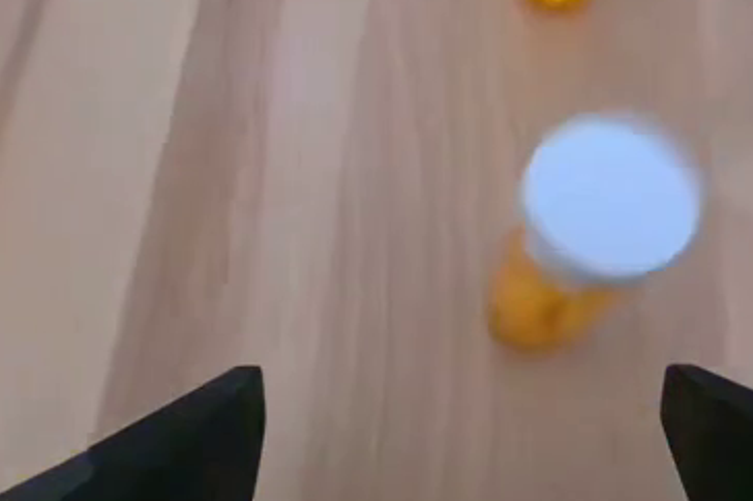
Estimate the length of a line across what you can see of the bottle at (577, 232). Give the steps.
Real size ≈ 2.3 cm
Opposite edges: (522, 217), (673, 260)
Size in the image = √((673 − 522)² + (260 − 217)²) = 157 px
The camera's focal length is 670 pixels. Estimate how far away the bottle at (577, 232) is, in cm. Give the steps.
Depth = focal length × real size / size in the image = 670 × 2.3 / 157 = 9.8 cm
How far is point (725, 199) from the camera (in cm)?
17.1
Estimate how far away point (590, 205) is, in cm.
10.0
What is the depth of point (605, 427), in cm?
15.2
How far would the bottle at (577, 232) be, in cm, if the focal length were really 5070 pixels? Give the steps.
Depth = focal length × real size / size in the image = 5070 × 2.3 / 157 = 74.3 cm
